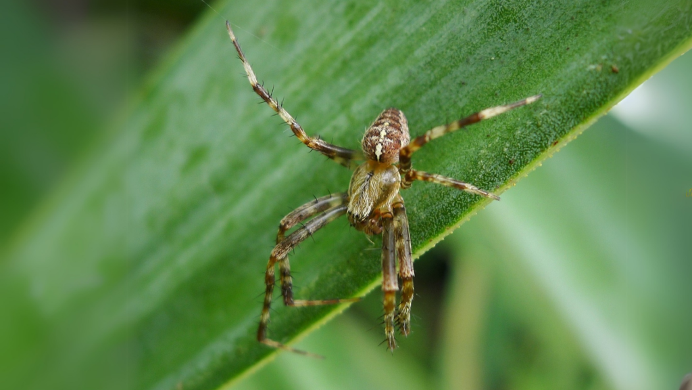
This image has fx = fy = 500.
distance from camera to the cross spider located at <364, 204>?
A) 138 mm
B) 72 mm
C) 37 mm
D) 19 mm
C
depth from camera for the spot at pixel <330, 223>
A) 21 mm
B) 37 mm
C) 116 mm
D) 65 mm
B
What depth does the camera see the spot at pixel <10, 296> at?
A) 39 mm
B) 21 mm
A
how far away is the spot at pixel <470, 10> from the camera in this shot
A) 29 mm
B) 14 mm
A
